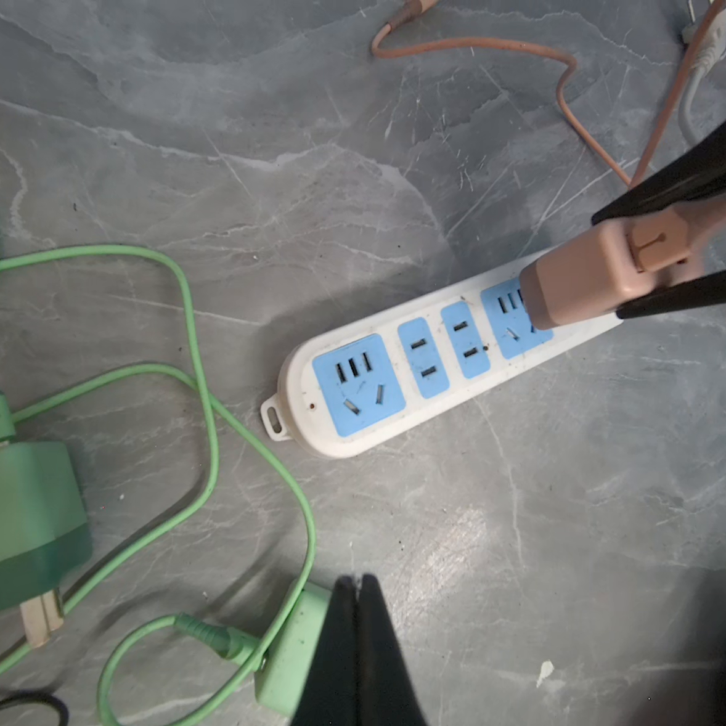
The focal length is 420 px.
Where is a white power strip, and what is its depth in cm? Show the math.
Location: (420, 378)
Opposite edges: (406, 302), (456, 404)
Span in pixels = √((456 - 406)² + (404 - 302)²) = 114 px
Real span ≈ 5.0 cm
Depth = focal length × real span / span in pixels = 420 × 5.0 / 114 = 18.4 cm
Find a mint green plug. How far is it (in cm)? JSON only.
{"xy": [289, 652], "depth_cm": 16.1}
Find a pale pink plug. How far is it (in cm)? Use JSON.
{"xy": [577, 281], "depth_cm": 14.7}
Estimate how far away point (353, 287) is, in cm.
21.7
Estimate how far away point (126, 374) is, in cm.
17.8
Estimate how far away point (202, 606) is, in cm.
17.8
